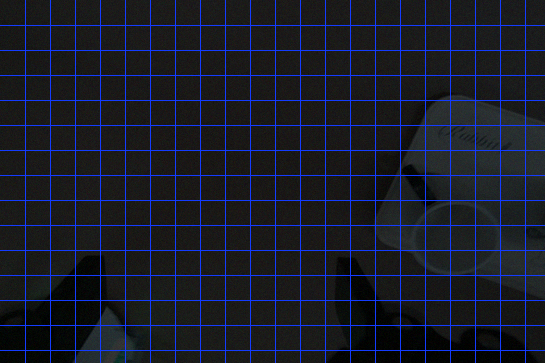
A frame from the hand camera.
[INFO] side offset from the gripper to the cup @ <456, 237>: Right 11 inches.
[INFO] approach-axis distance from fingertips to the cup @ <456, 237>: 13 inches.
